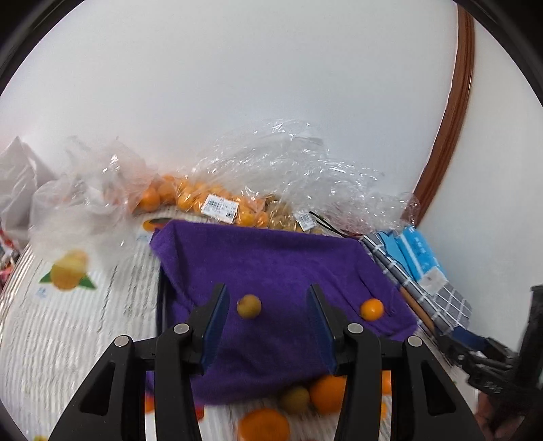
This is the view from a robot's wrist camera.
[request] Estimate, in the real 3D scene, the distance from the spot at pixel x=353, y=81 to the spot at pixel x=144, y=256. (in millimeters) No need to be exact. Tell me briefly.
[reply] 536 millimetres
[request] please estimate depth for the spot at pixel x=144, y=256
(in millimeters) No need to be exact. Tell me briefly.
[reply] Maybe 237 millimetres.
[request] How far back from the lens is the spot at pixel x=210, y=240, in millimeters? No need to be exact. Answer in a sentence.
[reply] The camera is 273 millimetres from the spot at pixel x=210, y=240.
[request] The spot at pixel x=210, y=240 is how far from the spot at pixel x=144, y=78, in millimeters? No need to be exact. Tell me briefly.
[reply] 342 millimetres
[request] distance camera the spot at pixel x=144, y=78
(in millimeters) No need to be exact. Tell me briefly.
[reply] Roughly 257 millimetres from the viewpoint.
